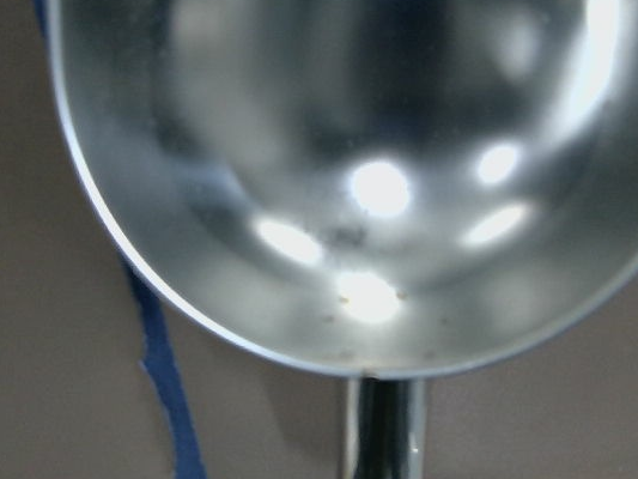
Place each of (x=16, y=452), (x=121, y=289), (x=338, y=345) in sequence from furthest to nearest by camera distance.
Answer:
(x=16, y=452)
(x=121, y=289)
(x=338, y=345)

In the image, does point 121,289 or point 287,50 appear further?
point 121,289

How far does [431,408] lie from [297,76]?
102mm

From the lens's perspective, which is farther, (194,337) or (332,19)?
(194,337)

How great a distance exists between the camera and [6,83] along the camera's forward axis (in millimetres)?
121

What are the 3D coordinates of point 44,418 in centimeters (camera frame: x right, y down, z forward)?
(-7.9, 5.2, 16.3)

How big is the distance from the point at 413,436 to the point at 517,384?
0.196ft

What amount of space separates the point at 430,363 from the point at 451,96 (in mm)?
58

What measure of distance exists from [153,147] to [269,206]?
2.8 cm

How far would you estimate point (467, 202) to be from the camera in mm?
124

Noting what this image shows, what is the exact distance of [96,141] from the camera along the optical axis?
0.338 ft

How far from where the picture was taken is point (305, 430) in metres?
0.165

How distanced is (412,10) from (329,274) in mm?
59

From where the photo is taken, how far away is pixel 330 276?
0.121 meters

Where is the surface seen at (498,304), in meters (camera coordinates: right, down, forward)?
(0.036, 0.013, 0.112)

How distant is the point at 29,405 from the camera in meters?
0.161

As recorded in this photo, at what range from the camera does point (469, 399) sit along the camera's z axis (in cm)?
16.1

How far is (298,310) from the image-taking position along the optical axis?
113mm

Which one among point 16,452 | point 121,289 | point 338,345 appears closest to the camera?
point 338,345

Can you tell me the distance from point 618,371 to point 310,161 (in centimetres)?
10.7

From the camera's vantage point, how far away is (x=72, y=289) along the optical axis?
5.66 inches

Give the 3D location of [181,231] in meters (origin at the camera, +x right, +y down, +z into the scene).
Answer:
(-0.028, -0.002, 0.113)

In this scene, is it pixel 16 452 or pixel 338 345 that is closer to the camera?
pixel 338 345
